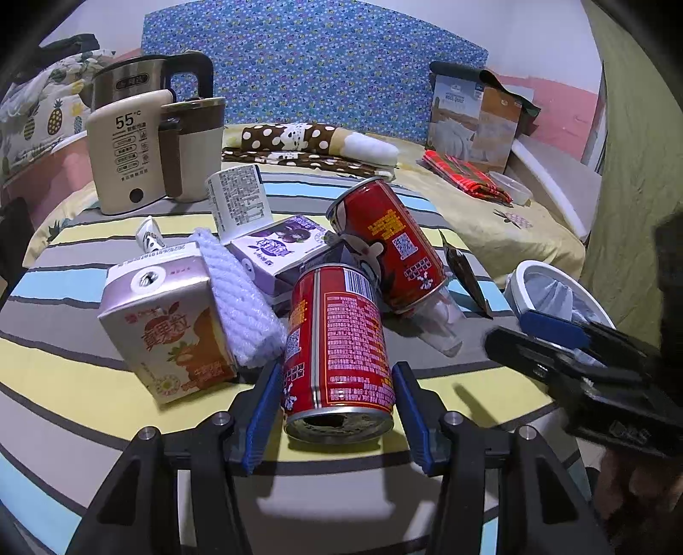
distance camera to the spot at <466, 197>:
72 cm
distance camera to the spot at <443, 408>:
8 cm
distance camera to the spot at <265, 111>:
104 cm
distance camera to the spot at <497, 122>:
85 cm
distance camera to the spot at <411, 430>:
8 cm
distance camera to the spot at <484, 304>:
21 cm
